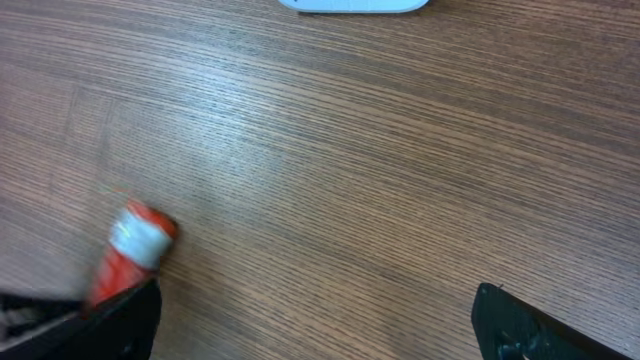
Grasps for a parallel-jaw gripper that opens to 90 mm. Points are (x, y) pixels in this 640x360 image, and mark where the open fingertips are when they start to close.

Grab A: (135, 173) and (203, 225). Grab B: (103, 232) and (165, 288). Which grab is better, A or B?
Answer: B

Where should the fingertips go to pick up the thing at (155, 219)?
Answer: [[108, 233], [166, 276]]

